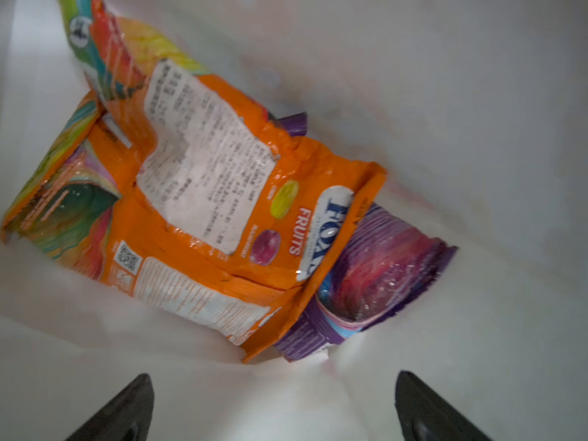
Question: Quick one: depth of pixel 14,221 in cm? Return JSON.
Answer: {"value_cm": 11.3}

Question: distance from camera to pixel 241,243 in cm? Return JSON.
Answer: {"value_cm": 11.8}

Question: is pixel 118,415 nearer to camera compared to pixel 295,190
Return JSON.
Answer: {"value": true}

